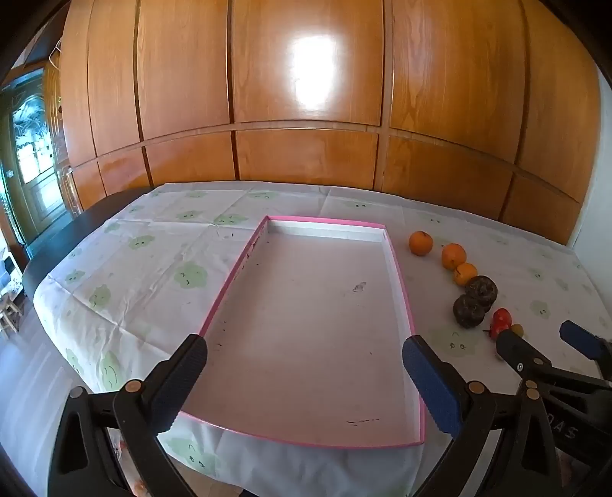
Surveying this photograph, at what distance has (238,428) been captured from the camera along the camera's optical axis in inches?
5.93

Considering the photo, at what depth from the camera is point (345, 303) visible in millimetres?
262

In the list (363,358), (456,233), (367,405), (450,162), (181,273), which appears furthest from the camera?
(450,162)

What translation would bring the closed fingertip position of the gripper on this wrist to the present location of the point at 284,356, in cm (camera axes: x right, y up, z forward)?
(-1.9, -5.0, 7.9)

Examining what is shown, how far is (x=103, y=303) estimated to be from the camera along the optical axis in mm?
252

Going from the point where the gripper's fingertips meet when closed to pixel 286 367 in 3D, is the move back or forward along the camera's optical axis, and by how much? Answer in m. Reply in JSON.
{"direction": "forward", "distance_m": 0.070}

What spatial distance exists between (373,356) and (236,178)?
0.605 meters

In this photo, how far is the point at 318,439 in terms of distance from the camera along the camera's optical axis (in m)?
0.147

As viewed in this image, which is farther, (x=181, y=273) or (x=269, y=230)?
(x=269, y=230)

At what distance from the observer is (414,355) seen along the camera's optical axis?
3.59 inches

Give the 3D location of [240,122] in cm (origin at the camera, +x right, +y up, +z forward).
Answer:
(-17.2, 38.1, 52.6)

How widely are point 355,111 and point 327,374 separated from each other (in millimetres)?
532

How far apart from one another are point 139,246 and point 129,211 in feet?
0.814

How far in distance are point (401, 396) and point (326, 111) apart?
1.857 feet

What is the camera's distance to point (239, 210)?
45.0cm

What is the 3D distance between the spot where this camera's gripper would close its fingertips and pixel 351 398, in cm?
10.0

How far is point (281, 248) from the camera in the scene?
1.128 ft

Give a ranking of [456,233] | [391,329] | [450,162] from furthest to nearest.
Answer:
[450,162], [456,233], [391,329]

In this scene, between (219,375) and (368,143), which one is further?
(368,143)

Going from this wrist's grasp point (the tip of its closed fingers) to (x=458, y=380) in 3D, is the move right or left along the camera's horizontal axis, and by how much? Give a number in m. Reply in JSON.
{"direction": "right", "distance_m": 0.056}

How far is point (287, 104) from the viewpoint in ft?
1.555

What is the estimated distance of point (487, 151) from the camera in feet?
1.325

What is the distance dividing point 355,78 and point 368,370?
22.16 inches

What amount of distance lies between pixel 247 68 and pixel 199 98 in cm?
16.9

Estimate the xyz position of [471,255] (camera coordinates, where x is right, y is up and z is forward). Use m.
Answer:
(0.308, 0.018, 0.354)

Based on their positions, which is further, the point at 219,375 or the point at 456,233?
the point at 456,233

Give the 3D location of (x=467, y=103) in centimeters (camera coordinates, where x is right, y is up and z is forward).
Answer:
(38.4, 38.4, 34.9)
